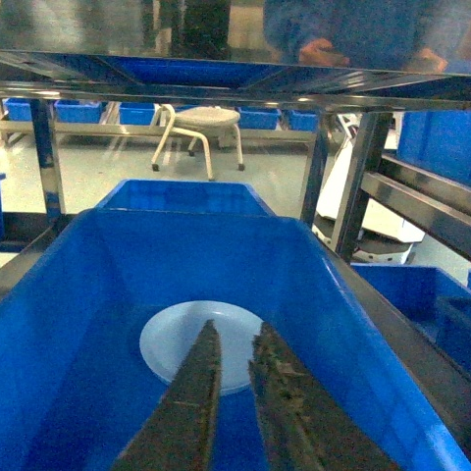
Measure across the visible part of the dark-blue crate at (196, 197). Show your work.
Real size ≈ 33.4 cm
Endpoints: (110, 193), (261, 200)
Size in pixels = sqrt((261 - 110)^2 + (200 - 193)^2) = 151 px
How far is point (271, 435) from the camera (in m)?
0.084
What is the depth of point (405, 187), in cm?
82.2
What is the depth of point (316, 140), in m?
0.968
